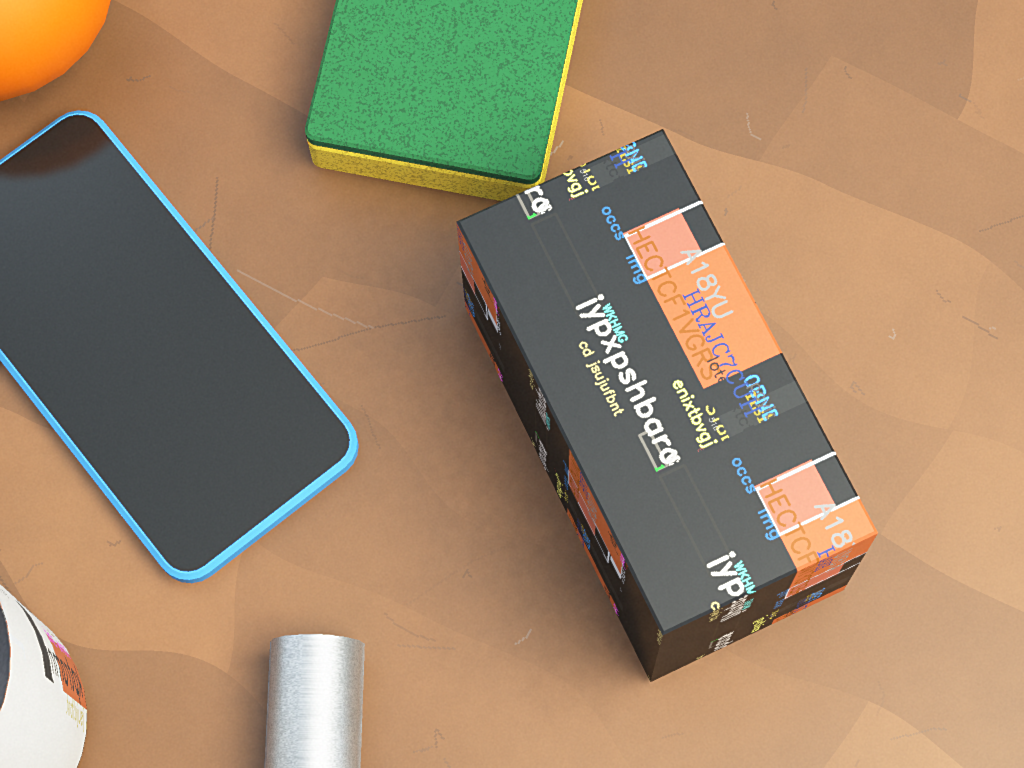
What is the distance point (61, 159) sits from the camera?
72.4 centimetres

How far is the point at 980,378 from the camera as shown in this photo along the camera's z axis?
0.708m

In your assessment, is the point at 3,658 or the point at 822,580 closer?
the point at 3,658

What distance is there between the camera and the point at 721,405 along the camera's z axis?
0.628 meters

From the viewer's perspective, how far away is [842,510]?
61.9 centimetres

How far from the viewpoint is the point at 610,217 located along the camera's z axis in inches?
25.32

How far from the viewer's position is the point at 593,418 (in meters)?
0.627

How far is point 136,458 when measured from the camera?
27.42 inches

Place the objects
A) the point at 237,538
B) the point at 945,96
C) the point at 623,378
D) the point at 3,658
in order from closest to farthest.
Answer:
the point at 3,658 < the point at 623,378 < the point at 237,538 < the point at 945,96

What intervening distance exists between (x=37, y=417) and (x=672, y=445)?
7.98 inches

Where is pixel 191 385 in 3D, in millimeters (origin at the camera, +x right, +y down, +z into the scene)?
(-95, 0, 703)

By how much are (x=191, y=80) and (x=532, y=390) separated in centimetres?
17.0

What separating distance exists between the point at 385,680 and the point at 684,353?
5.35 inches

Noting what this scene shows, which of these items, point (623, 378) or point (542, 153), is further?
point (542, 153)

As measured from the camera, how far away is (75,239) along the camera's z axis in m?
0.716

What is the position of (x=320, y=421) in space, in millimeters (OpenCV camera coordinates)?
(-56, 11, 699)

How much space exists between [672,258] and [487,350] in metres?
0.090
